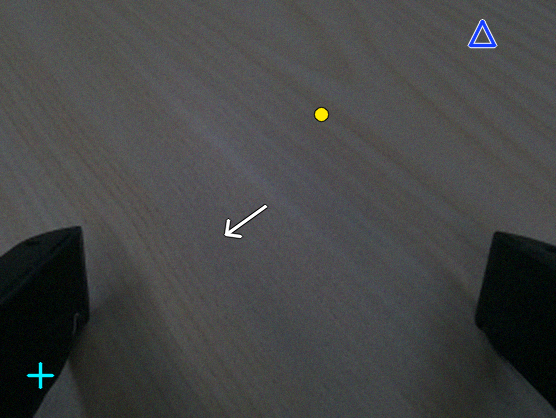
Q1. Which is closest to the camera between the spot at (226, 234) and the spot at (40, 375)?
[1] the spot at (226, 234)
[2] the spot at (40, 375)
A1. 2

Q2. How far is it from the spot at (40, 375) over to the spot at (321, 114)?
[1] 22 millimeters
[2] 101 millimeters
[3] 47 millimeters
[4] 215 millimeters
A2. 2

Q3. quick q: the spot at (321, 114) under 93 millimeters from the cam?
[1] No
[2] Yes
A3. 1

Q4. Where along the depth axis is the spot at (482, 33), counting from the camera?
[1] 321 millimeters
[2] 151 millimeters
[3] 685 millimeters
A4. 2

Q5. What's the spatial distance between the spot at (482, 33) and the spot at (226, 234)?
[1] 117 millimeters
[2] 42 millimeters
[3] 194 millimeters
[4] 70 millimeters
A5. 1

